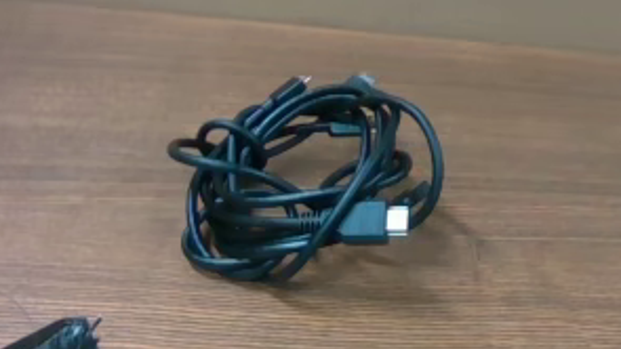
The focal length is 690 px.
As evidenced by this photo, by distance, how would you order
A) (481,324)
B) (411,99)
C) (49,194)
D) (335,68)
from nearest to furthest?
1. (481,324)
2. (49,194)
3. (411,99)
4. (335,68)

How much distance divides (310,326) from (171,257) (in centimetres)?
8.4

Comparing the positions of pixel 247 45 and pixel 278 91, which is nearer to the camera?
pixel 278 91

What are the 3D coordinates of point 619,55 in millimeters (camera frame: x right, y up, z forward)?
(288, 110, 594)

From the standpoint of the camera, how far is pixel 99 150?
0.441m

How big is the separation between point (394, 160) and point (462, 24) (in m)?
0.294

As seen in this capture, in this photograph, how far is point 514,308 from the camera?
0.335 meters

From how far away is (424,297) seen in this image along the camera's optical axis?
342 millimetres

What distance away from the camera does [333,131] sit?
414 mm

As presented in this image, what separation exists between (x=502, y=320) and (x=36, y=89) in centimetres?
34.9

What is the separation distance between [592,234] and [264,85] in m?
0.260

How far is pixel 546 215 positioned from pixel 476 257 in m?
0.062

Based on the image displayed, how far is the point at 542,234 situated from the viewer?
0.383 meters

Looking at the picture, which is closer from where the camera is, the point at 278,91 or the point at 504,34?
the point at 278,91

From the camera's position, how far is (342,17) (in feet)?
2.013

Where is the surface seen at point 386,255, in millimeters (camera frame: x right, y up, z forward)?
(42, -43, 367)

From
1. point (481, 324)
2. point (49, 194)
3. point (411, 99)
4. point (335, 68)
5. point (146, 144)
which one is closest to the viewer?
point (481, 324)

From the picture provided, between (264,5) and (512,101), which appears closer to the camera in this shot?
(512,101)

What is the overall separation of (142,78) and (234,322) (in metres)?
0.247

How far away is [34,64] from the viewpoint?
1.739ft

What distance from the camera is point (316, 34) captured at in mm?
599

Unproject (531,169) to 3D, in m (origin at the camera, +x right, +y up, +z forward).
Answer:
(0.146, 0.003, 0.436)

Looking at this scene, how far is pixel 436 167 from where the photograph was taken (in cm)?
34.6
